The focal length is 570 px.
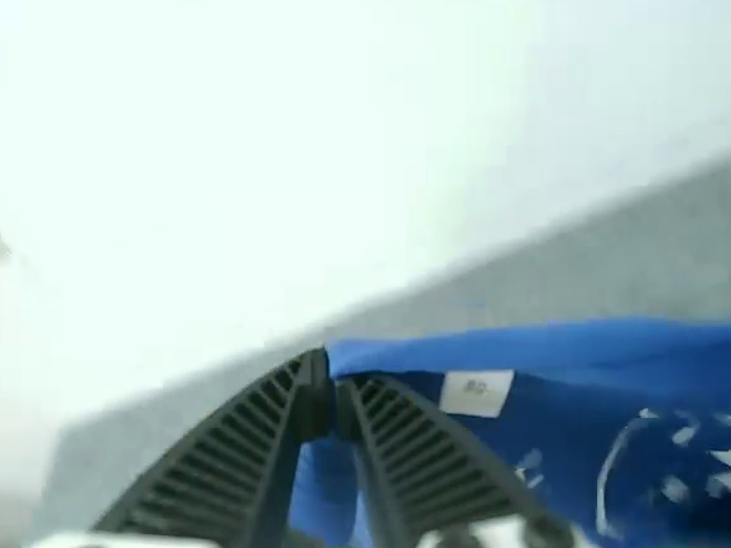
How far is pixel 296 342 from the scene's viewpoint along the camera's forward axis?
1.891ft

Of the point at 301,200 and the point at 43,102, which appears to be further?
the point at 301,200

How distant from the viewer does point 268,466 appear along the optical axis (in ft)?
0.311

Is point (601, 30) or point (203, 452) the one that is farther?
point (601, 30)

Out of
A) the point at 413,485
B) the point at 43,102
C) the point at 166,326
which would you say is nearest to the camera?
the point at 413,485

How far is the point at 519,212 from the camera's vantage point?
50.9 centimetres

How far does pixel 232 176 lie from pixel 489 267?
248 mm

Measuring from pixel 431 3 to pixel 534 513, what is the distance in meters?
0.379

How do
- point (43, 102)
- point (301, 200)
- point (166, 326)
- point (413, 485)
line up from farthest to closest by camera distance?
point (166, 326) > point (301, 200) > point (43, 102) > point (413, 485)

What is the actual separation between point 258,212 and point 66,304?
0.208 metres

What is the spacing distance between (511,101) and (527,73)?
2.3 cm

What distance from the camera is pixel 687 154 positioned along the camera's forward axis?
49.2 cm

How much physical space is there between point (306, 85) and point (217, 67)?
6.4cm

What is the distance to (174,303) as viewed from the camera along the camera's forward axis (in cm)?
54.0

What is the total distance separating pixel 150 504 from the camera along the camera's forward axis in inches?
3.29

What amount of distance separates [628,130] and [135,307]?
0.462m

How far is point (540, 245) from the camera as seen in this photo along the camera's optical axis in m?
0.528

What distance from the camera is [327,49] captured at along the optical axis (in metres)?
0.404

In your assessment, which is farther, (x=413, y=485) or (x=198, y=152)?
(x=198, y=152)

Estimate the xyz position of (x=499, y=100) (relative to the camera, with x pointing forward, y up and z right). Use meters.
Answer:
(0.440, 0.134, 0.103)

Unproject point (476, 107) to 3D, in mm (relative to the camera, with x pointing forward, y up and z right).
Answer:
(442, 129, 86)

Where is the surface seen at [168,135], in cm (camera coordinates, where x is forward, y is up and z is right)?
(43.3, 10.5, -15.0)

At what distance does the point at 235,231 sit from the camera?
0.493 m
